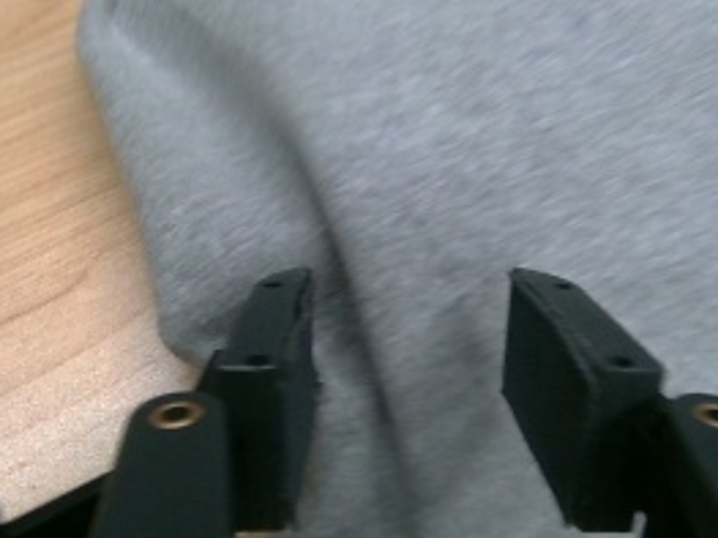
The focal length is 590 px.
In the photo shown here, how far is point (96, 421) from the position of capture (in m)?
0.12

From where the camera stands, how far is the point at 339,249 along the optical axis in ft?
0.35

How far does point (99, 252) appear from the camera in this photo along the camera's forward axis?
140 mm

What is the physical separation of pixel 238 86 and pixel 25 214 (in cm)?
6.3

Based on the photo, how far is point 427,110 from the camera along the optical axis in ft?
0.41

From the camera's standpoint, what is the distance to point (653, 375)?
6.9 centimetres

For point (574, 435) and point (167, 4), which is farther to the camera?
point (167, 4)

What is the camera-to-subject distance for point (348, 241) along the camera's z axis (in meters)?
0.10

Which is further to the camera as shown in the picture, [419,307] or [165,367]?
[165,367]

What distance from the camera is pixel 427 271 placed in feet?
0.34

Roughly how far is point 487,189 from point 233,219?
49 millimetres

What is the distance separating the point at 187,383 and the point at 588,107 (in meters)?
0.11

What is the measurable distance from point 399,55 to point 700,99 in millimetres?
76

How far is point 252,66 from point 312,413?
76 mm

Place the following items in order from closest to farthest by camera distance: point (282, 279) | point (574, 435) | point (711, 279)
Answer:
1. point (574, 435)
2. point (282, 279)
3. point (711, 279)

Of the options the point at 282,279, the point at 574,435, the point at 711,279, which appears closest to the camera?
the point at 574,435

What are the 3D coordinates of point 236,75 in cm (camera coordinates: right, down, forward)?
(-2.6, -4.1, 12.7)

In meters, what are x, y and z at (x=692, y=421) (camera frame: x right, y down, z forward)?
(0.037, 0.017, 0.065)

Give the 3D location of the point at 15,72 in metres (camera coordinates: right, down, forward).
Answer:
(-0.096, -0.055, 0.165)

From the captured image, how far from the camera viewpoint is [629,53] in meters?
0.15

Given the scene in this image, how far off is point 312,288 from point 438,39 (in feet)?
0.24

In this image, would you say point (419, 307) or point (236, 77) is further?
point (236, 77)

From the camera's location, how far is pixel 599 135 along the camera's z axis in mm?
131
